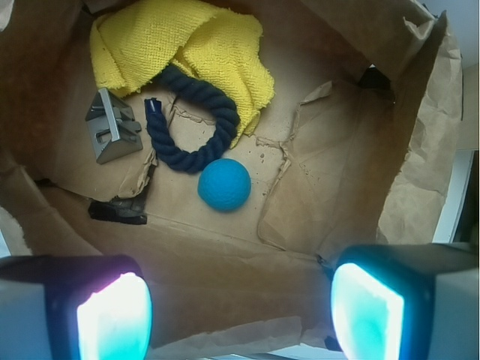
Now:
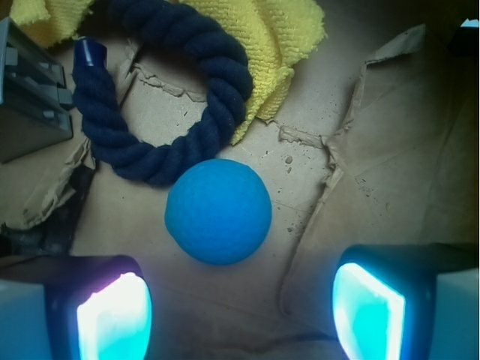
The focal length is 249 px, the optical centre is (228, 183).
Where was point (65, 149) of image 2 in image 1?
[139, 155]
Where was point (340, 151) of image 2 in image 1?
[289, 150]
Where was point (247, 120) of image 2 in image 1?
[238, 136]
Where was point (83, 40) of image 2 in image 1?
[150, 100]
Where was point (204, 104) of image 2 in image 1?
[213, 127]
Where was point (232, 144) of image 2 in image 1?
[230, 148]
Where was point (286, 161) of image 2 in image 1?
[261, 156]
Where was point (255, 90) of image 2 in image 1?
[241, 120]
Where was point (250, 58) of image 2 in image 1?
[238, 104]
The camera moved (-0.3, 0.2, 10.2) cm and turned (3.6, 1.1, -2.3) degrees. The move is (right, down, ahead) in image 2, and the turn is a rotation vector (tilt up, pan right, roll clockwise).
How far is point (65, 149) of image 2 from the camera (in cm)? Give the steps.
In image 1: (139, 155)
Lens distortion: too large to triangulate
Depth by eye ≈ 11.7 cm
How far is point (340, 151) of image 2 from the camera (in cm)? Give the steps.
In image 1: (289, 150)
Lens distortion: small
With the camera's turn undone = (289, 150) rotated by (-3.6, -1.1, 2.3) degrees = (285, 168)
Disparity in x = 285 − 340 = -55 px
Pixels from centre = 285 − 228 = 57 px
Depth = (focal length × move right − pixels from centre × move ahead) / disparity = (249 × (-0.3) − 57 × 10.2) / (-55) = (-74.7 − 581.4) / (-55) = -656.1 / (-55) = 11.9 cm
